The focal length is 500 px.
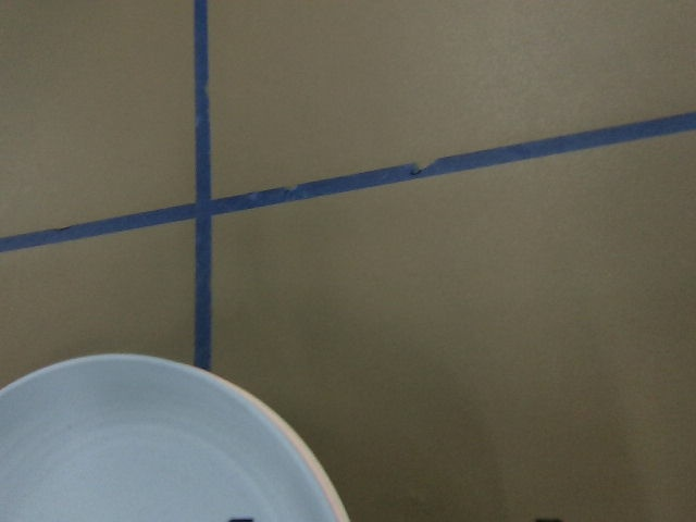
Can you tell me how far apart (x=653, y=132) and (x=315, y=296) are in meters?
0.204

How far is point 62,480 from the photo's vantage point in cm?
24.9

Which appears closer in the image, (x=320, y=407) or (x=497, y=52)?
(x=320, y=407)

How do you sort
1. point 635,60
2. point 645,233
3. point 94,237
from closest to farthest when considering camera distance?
point 645,233
point 635,60
point 94,237

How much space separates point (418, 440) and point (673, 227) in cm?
16.9

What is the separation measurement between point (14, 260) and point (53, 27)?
0.179 metres

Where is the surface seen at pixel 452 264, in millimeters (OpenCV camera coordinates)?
(57, 3, 276)

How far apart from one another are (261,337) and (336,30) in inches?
8.00

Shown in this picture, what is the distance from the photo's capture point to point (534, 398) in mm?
251

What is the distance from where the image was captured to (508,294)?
0.876 feet

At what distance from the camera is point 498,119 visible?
0.963ft

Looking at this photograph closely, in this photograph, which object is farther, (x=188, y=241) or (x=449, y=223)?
(x=188, y=241)

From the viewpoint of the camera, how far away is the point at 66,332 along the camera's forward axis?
301 millimetres

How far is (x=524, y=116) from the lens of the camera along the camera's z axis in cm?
29.0

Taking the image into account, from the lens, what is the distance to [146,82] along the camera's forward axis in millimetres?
343

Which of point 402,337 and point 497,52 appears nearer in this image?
point 402,337

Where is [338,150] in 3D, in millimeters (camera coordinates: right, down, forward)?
(-6, -66, 306)

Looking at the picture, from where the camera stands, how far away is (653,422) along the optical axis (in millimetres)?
236

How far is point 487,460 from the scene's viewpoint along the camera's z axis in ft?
0.808

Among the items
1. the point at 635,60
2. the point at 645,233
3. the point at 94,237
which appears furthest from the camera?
the point at 94,237

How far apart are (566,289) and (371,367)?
10.9cm

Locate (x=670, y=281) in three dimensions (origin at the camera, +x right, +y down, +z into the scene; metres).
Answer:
(0.160, 0.011, 0.249)

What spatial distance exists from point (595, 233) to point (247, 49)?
245 millimetres
